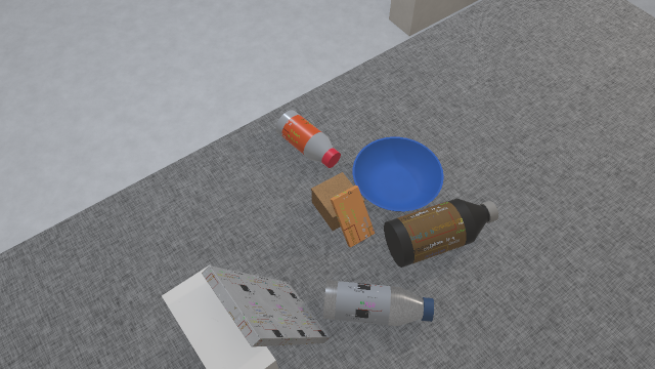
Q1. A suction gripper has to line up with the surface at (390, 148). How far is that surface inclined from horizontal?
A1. 49 deg

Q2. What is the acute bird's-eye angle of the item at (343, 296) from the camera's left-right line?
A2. 6 deg

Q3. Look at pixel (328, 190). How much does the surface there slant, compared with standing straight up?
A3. 90 deg

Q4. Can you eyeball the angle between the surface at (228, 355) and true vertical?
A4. 90 deg

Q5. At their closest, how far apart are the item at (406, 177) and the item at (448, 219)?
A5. 0.007m

